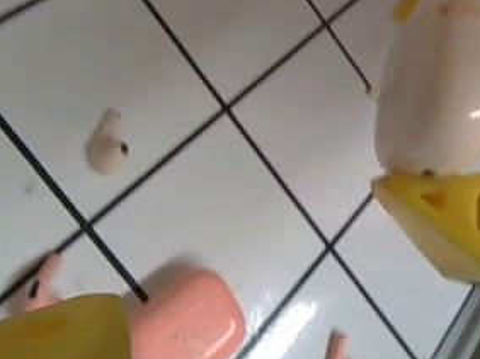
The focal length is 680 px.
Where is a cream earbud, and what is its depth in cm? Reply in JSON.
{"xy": [108, 152], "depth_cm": 31.6}
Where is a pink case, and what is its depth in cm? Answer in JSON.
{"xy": [191, 327], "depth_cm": 30.4}
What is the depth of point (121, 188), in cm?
32.4
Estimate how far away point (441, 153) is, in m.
0.154
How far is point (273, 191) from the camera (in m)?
0.376
